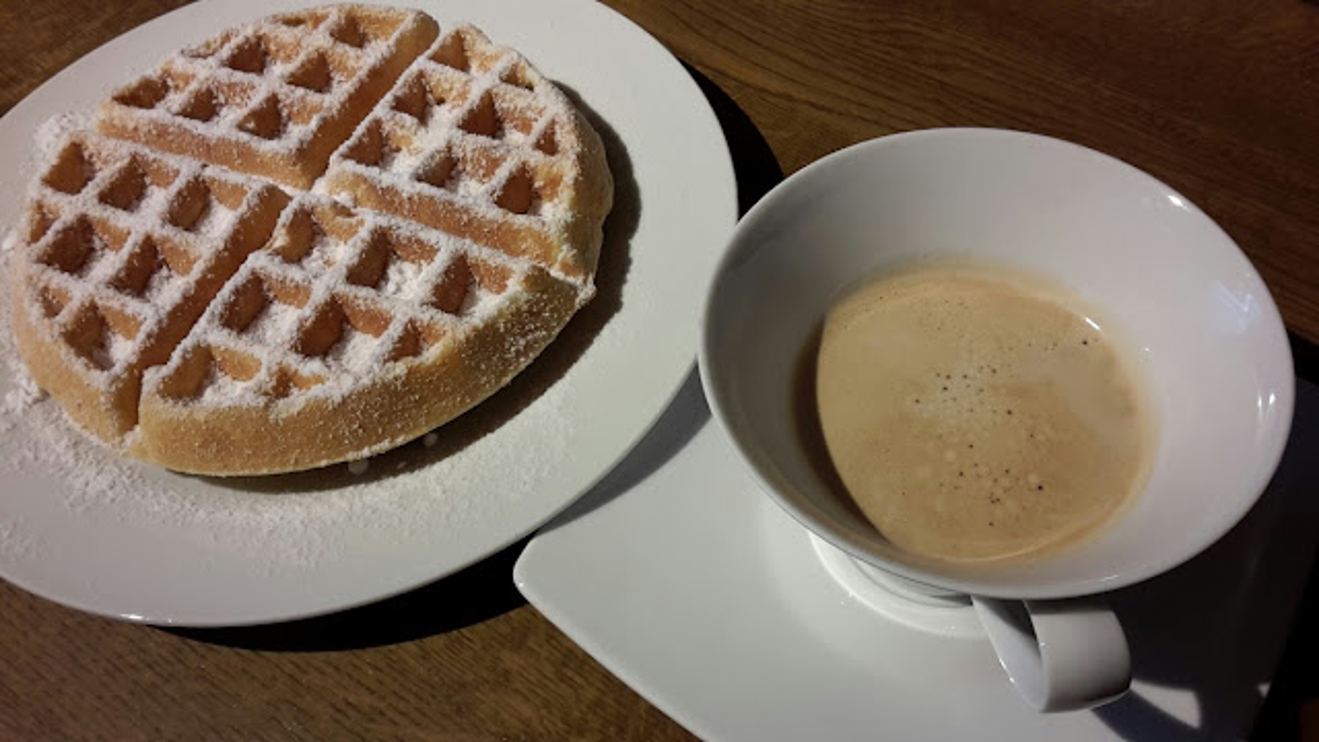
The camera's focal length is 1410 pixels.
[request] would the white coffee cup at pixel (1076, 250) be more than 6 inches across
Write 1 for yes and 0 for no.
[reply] 0
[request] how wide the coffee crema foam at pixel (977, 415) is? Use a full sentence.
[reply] A gripper closing on the coffee crema foam at pixel (977, 415) needs an opening of about 2.7 inches.
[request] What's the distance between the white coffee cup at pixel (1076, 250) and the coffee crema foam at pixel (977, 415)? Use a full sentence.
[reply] In the real scene, the white coffee cup at pixel (1076, 250) and the coffee crema foam at pixel (977, 415) are separated by 1.6 inches, point to point.
